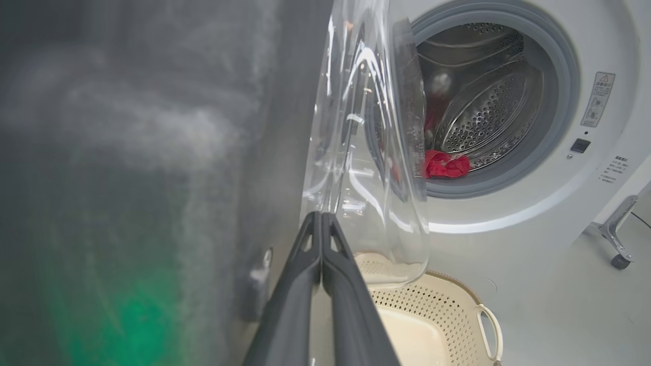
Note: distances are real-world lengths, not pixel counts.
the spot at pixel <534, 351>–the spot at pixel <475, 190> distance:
43.4 cm.
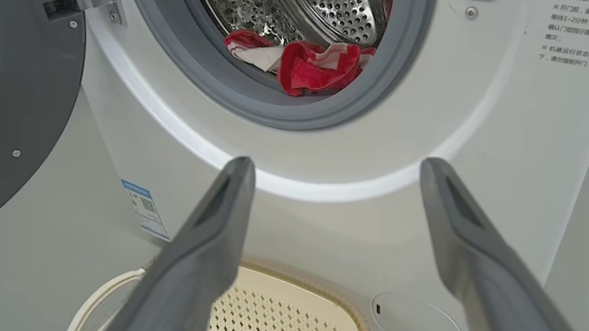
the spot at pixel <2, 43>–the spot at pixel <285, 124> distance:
26.4 cm.
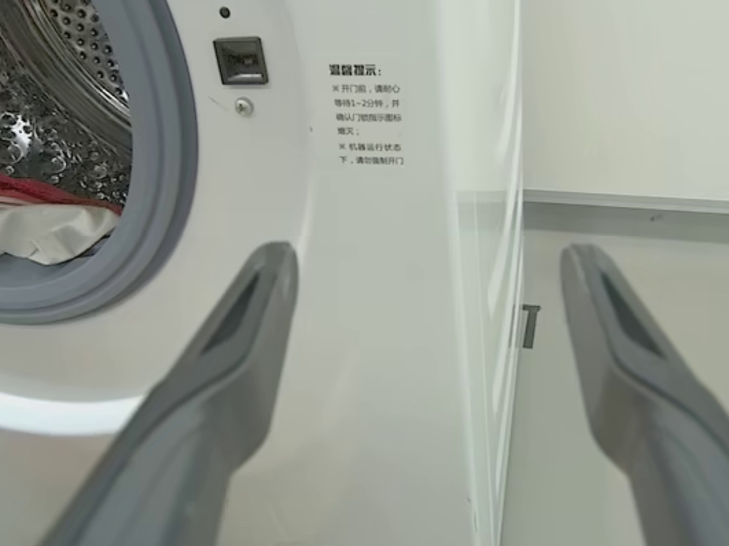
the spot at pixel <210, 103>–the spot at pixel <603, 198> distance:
68.4 cm.
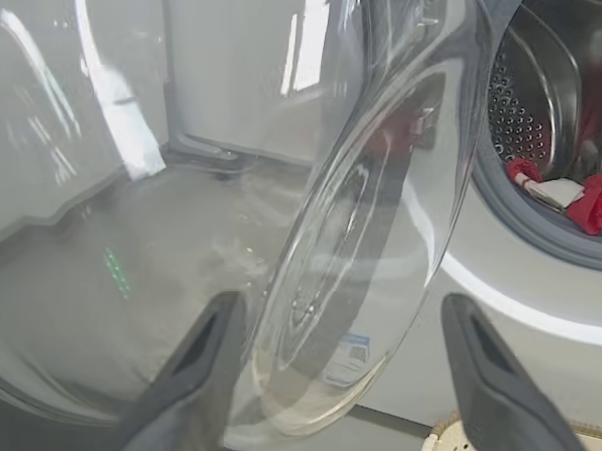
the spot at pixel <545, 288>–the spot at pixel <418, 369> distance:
17.6 cm.
